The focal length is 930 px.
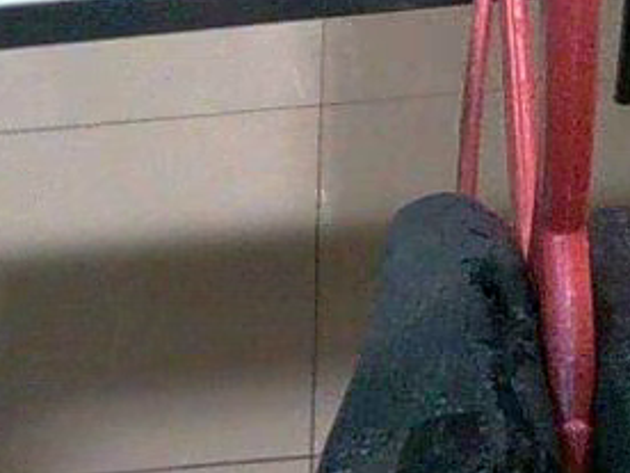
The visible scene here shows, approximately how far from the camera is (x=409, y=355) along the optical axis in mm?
66

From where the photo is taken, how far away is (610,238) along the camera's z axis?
2.96 inches

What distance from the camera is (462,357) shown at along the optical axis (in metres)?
0.06

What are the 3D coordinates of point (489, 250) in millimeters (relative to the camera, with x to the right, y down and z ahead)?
(14, 1, 74)

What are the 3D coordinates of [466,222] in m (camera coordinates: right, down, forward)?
(0.013, -0.001, 0.078)

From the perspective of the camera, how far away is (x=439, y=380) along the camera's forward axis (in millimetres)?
62

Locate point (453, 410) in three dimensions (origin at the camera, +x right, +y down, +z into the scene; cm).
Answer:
(0.9, 1.1, 6.0)

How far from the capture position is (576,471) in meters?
0.06

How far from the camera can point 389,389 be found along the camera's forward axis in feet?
0.21

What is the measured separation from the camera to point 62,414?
99.4cm

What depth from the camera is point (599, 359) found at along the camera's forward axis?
0.07m

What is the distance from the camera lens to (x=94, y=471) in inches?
37.27
